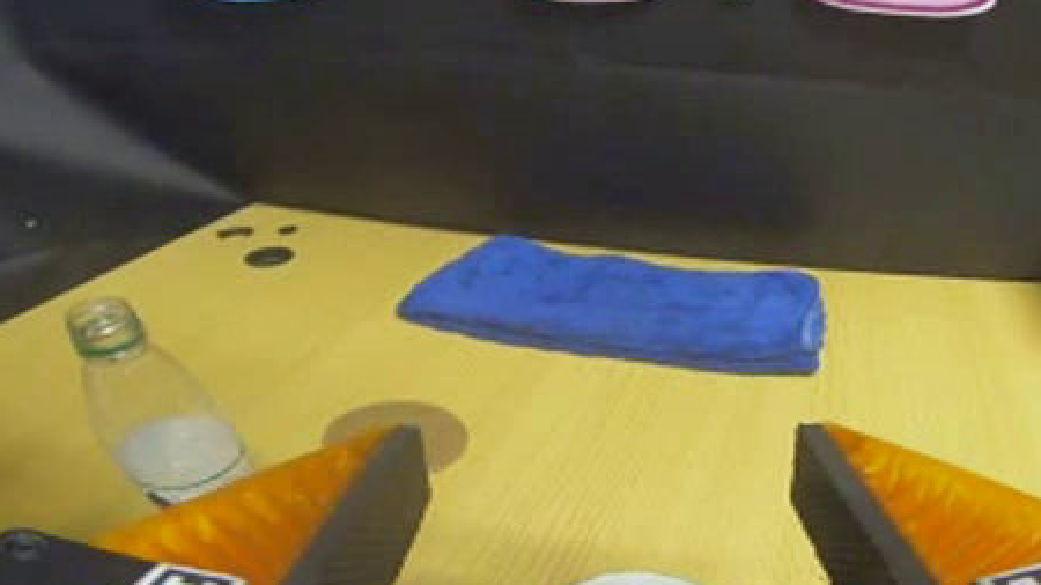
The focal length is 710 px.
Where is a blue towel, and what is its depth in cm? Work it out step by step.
Pixel: (528, 297)
Opposite edges: (423, 280), (823, 329)
Span in pixels = √((823 - 423)² + (329 - 280)²) = 403 px
Physical span ≈ 37.1 cm
Distance = focal length · physical span / span in pixels = 710 · 37.1 / 403 = 65.4 cm
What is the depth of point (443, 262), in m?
0.702
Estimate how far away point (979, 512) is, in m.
0.095
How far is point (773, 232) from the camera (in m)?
0.657
